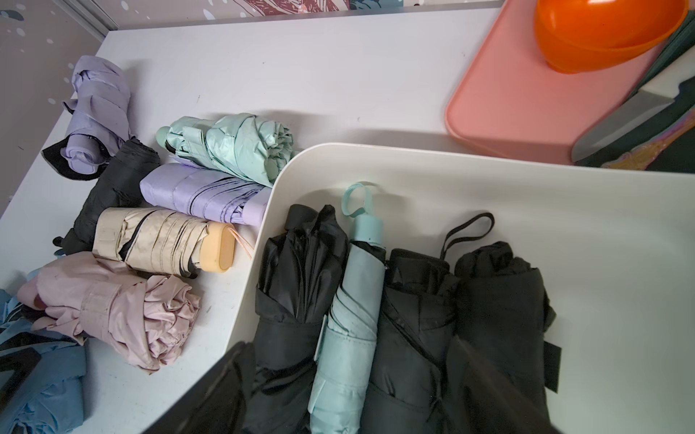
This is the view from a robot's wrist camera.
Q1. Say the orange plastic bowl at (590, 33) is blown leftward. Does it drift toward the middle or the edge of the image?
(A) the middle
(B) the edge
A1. (A)

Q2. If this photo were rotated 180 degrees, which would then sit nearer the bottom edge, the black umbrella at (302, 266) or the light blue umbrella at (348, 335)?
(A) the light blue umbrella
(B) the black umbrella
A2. (B)

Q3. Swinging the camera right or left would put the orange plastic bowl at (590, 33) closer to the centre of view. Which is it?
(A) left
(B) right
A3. (B)

